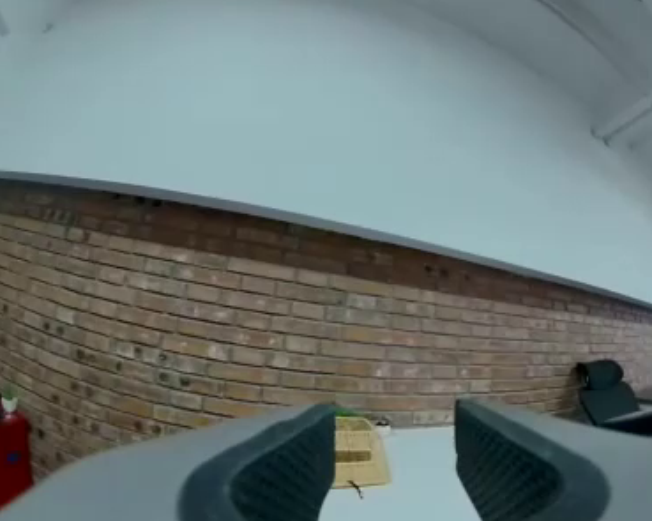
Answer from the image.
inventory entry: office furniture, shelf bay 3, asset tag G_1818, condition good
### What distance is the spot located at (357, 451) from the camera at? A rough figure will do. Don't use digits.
fifty-two centimetres

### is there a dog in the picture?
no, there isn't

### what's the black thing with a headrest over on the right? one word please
chair

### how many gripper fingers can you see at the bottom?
there are two gripper fingers.

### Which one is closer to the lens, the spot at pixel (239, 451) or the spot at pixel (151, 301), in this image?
the spot at pixel (239, 451)

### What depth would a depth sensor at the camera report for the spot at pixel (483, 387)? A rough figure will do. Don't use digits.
eighty-nine centimetres

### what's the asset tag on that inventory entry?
G_1818

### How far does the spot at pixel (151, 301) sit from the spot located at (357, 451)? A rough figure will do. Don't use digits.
eighty centimetres

